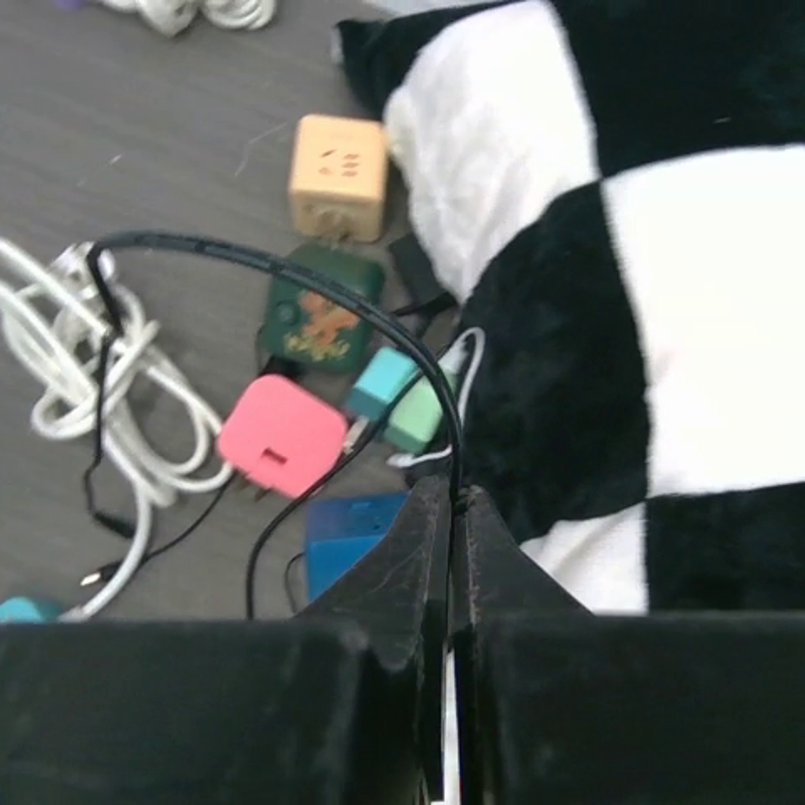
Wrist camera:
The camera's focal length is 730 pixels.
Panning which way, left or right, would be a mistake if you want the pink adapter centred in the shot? right
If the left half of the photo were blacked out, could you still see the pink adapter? no
